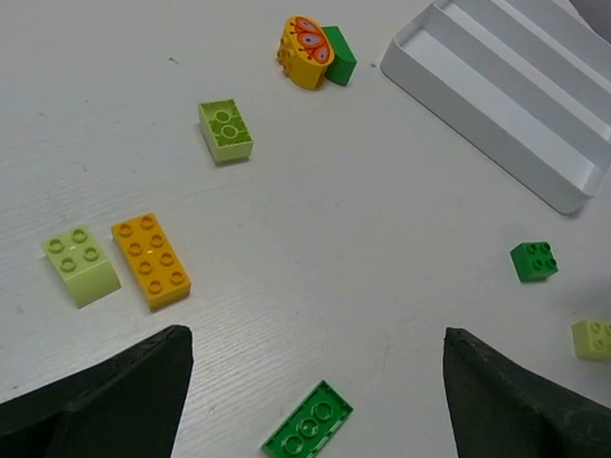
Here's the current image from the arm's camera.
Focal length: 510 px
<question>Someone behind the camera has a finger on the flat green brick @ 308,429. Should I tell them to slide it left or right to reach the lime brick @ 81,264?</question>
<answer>Left.</answer>
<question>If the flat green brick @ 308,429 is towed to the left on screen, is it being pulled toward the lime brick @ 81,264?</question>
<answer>Yes.</answer>
